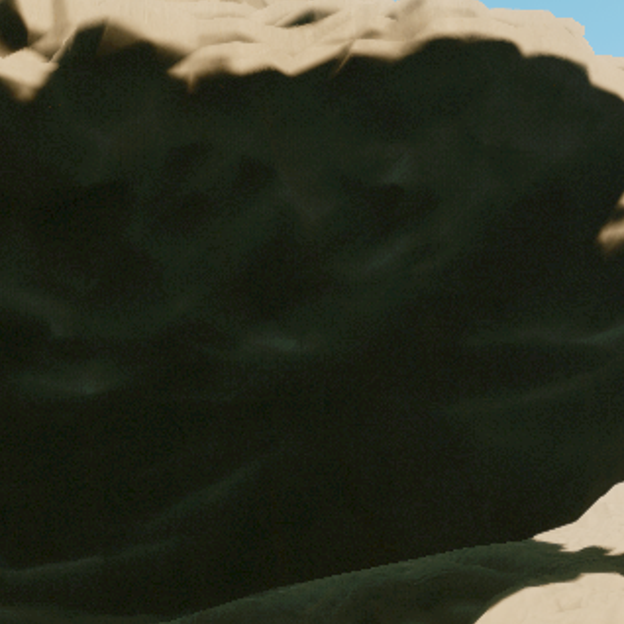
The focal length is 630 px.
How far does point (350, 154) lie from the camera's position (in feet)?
27.2

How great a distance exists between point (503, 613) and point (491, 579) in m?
3.91

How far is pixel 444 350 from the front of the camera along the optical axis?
34.4 feet

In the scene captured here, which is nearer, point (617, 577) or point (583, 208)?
point (583, 208)

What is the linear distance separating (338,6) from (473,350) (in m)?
5.83

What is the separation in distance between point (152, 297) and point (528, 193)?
5751 mm

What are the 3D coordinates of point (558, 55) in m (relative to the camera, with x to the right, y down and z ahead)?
(3.31, -3.45, 7.75)

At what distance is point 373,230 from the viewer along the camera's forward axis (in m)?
9.11

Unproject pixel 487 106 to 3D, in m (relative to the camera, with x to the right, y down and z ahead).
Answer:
(2.41, -2.82, 8.11)

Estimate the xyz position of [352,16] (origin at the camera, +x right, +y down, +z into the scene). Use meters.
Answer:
(0.53, -3.78, 7.73)

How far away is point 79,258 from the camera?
8354 millimetres

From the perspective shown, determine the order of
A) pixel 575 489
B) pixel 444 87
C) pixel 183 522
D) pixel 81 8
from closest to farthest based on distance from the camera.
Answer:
1. pixel 444 87
2. pixel 81 8
3. pixel 183 522
4. pixel 575 489

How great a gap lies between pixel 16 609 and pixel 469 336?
28.1 feet

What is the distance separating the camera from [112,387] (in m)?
10.4

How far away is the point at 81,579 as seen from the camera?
10569mm

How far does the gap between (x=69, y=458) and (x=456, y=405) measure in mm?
6082

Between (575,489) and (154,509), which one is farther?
(575,489)

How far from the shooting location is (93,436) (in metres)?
9.88

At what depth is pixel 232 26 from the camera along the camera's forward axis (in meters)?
7.52

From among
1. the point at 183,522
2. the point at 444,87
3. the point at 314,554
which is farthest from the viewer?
the point at 314,554

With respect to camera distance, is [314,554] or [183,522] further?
[314,554]

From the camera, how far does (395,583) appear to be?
1313cm

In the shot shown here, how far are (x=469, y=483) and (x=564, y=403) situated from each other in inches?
96.5
